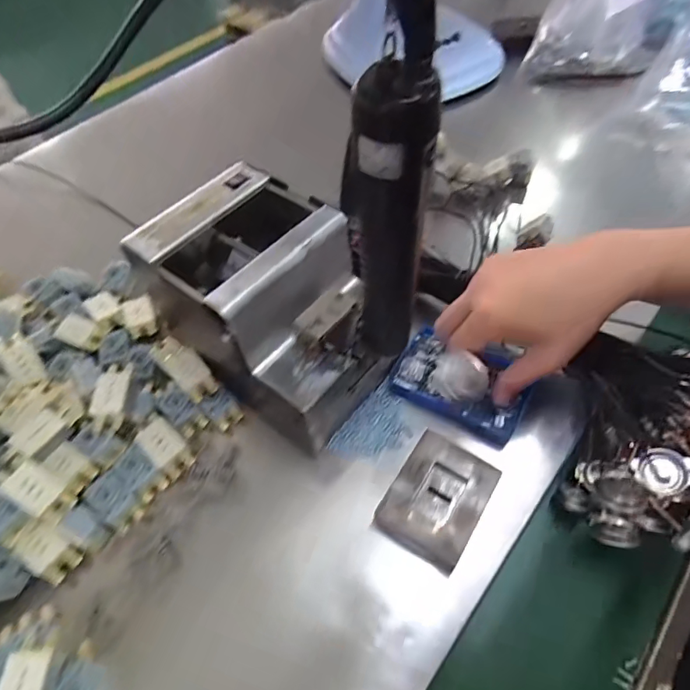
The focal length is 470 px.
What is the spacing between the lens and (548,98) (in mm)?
765

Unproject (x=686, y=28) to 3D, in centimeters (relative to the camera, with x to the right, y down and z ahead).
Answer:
(56.2, -52.1, 76.8)

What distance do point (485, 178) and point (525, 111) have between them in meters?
0.34

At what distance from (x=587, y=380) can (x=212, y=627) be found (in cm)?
37.2

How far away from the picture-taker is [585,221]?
1.03 meters

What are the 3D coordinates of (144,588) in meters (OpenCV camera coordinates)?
(-0.146, 0.178, 0.340)

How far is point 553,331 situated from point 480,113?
60.7 centimetres

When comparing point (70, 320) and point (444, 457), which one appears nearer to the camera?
point (444, 457)

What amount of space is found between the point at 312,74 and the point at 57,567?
43.5cm

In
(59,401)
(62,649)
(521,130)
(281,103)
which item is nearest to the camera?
(62,649)

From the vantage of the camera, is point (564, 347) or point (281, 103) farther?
point (281, 103)

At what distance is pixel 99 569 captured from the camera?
35.5cm

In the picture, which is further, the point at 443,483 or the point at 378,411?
the point at 378,411

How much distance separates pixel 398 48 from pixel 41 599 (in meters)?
0.42

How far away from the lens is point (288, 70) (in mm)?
407

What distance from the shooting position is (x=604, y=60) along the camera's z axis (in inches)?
28.47

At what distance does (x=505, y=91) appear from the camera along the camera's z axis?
0.74 meters

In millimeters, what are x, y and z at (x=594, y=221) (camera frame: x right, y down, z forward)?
(549, -273, 1027)

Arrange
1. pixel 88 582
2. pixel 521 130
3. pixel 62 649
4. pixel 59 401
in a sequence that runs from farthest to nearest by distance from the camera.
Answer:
pixel 521 130
pixel 59 401
pixel 88 582
pixel 62 649

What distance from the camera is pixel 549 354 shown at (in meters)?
0.33

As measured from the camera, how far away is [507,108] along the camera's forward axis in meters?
0.78

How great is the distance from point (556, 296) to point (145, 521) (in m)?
0.35

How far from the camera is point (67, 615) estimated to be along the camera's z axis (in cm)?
33.9
